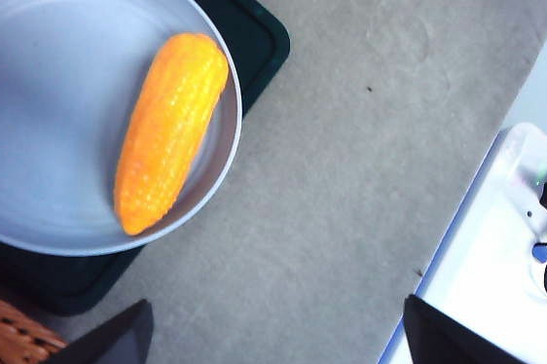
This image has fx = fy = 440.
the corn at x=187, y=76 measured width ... 45 mm
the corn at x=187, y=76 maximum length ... 137 mm
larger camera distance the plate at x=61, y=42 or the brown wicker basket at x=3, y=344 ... the plate
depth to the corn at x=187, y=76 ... 275 mm
